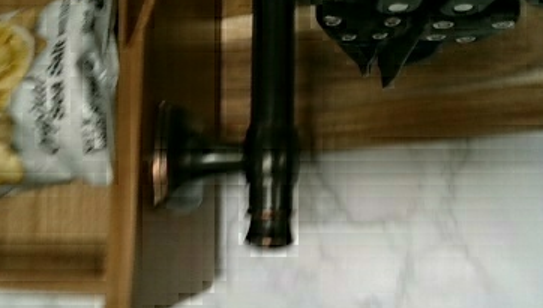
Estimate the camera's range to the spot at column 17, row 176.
It's roughly 288 mm from the lens.

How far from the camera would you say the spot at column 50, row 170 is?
Looks like 284 mm.

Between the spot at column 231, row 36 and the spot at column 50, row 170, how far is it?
140 mm

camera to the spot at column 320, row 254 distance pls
The depth is 290 mm.

